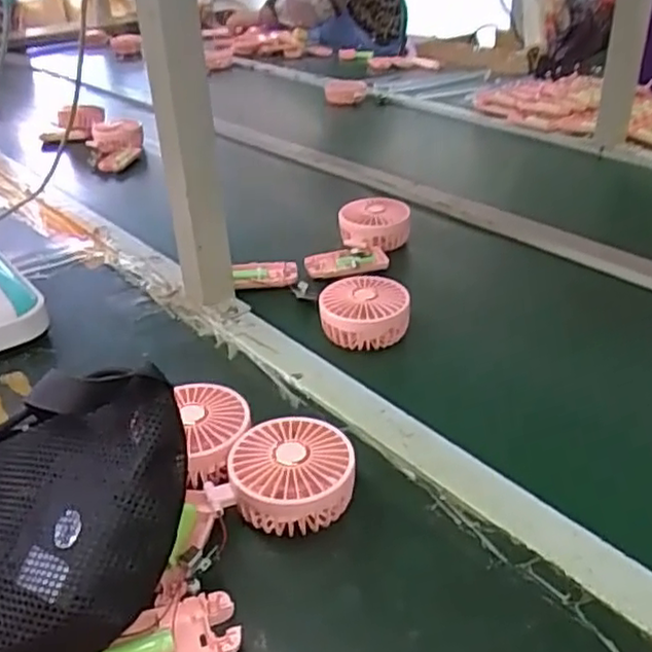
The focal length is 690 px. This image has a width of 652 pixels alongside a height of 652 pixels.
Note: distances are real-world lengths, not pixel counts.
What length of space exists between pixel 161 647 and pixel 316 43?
140.0 centimetres

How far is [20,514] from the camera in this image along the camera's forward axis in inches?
15.59

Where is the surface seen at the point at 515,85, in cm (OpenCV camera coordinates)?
(31.6, -40.0, 114.4)

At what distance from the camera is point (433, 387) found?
2.336 feet

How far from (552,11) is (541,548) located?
110.0 cm

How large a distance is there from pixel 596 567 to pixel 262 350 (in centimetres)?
34.2

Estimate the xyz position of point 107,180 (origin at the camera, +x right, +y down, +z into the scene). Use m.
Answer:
(-0.352, -0.234, 1.105)

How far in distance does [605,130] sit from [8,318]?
843mm

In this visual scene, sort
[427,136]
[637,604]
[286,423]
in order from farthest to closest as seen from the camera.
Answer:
1. [427,136]
2. [286,423]
3. [637,604]

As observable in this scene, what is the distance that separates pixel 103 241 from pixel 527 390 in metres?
0.55

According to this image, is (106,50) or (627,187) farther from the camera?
(106,50)

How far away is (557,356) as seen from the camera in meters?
0.69

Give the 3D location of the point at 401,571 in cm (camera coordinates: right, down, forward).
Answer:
(4.8, 15.6, 43.8)

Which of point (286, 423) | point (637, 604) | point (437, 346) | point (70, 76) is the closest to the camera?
point (637, 604)

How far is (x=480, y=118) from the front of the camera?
1.11m

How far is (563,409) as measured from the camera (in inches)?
25.18

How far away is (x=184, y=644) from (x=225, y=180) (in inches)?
35.17

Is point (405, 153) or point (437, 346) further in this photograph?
point (405, 153)

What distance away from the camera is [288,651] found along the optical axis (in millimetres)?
399

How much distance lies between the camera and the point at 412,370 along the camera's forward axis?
0.72m

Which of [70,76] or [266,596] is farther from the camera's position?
[70,76]

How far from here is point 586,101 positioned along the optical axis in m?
1.07

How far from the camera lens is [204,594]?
16.45 inches
